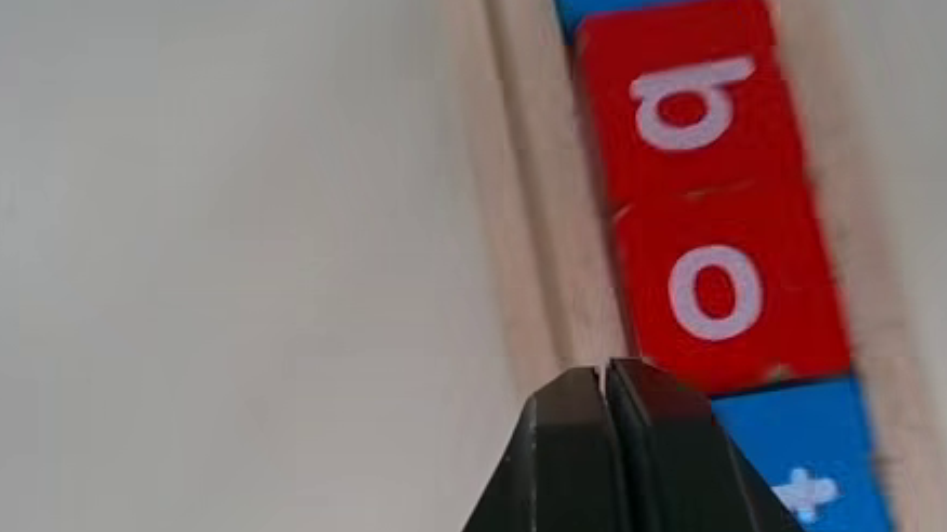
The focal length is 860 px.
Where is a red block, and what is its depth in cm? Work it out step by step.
Pixel: (734, 301)
Edges: (629, 306), (829, 272)
Apparent size = √((829 − 629)² + (306 − 272)²) = 203 px
Real size ≈ 2.9 cm
Distance = focal length × real size ÷ apparent size = 860 × 2.9 ÷ 203 = 12.3 cm
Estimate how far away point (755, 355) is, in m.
0.120
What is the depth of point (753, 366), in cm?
12.0
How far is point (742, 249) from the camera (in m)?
0.122
